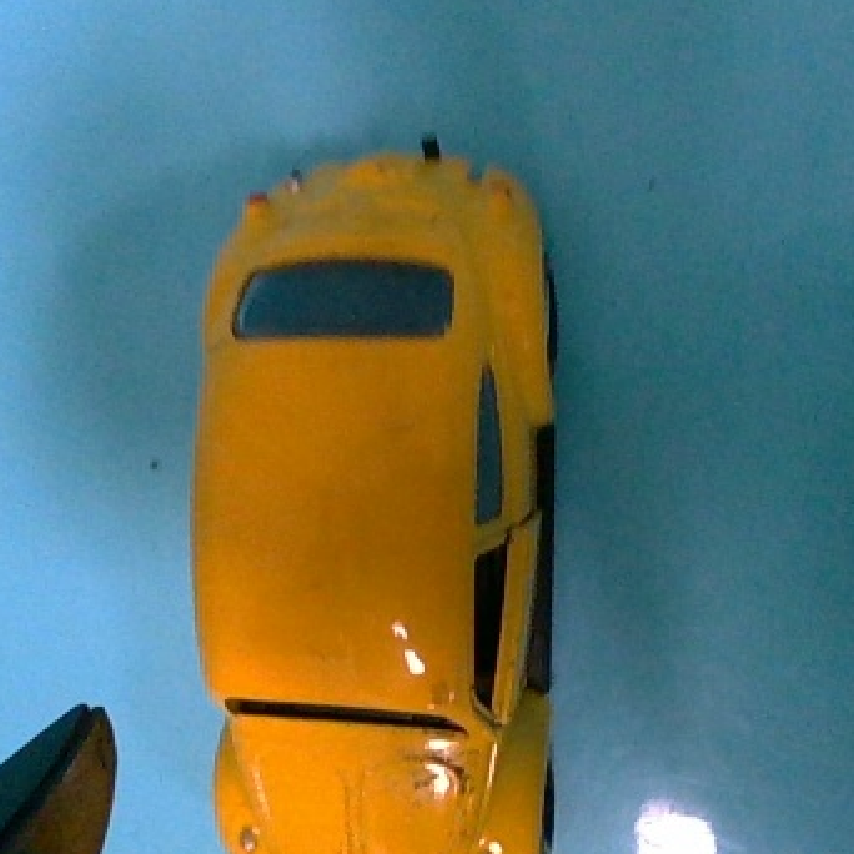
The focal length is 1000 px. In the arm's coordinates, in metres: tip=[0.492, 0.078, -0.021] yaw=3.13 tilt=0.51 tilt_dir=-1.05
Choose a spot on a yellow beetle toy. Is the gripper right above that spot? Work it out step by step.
Yellow beetle toy: pixel (370, 528)
Spot straight below the gripper: (526, 671)
Error right in the image ≈ -0.017 m
Error up in the image ≈ 0.017 m
Image right, in the arm's axes = (cos(yaw), sin(yaw)) = (cos(3.13), sin(3.13)) = (-1.000, 0.012)
Image up, in the arm's axes = (-sin(yaw), cos(yaw)) = (-0.012, -1.000)
Move = error right × image right + error up × image up = -0.017 × (-1.000, 0.012) + 0.017 × (-0.012, -1.000) = (0.017, -0.017) m
New position = tip + move = (0.492, 0.078) + (0.017, -0.017) = (0.509, 0.061) m
Length of the move = √(0.017² + (-0.017)²) = 0.024 m
Lined up (within 0.02 m)? 0.024 ≥ 0.02, so no
